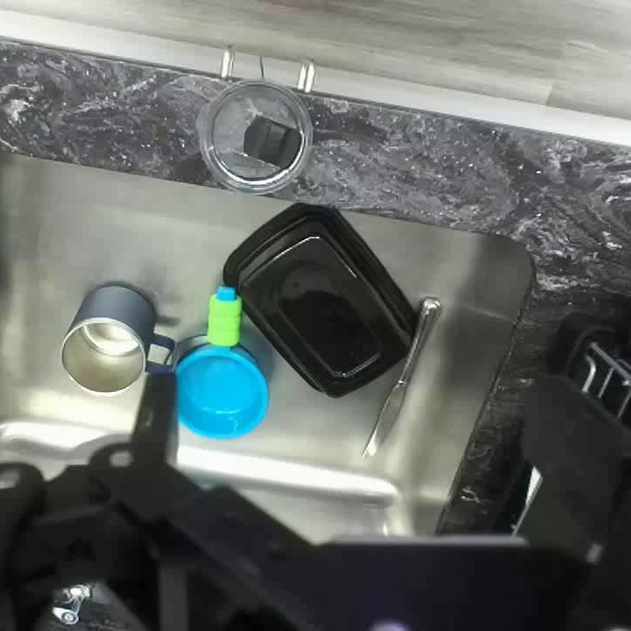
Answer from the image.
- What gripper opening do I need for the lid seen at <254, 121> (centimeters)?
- About 8.7 cm, judging by the image.
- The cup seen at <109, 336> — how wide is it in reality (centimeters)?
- About 11.0 cm across.
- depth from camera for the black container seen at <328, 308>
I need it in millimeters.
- 694 mm from the camera.
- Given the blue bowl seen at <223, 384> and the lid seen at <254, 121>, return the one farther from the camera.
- It's the blue bowl.
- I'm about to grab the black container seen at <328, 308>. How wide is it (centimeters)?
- Around 14.6 cm across.
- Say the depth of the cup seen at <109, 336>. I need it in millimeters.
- Looks like 728 mm.
